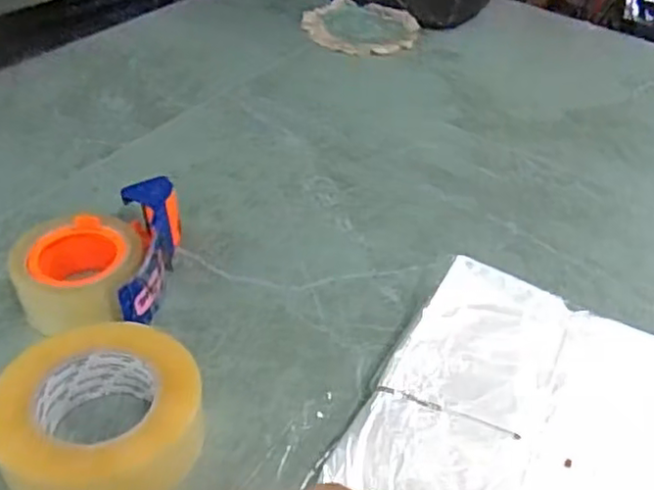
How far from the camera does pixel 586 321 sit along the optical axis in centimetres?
55.0

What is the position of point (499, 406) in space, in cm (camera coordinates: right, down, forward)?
(13.1, 12.2, 48.0)

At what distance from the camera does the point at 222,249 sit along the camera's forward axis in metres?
0.647

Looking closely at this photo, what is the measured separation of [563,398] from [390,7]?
0.859 metres

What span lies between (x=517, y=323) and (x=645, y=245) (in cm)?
25.3

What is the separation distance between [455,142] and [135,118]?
399 mm

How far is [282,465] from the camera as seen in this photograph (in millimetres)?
459

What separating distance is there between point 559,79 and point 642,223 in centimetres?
38.5

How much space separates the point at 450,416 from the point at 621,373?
15.3cm

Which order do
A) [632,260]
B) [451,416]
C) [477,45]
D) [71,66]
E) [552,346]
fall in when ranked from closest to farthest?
[451,416], [552,346], [632,260], [71,66], [477,45]

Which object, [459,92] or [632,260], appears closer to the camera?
[632,260]

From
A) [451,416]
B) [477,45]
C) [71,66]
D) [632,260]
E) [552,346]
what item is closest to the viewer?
[451,416]

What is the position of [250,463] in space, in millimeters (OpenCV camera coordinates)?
(-54, 154, 459)

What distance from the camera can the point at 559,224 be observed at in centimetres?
71.2

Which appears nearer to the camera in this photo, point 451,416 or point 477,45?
point 451,416

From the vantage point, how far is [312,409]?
0.498 metres

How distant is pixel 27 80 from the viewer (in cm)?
87.0

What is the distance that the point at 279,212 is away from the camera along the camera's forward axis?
69.9cm

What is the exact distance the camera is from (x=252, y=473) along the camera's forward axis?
452 mm

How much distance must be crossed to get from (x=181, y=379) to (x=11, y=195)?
0.341 metres

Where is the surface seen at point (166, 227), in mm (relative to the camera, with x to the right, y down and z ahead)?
(-143, -15, 601)

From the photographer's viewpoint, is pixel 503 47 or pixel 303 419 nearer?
pixel 303 419

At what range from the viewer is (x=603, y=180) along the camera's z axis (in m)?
0.789
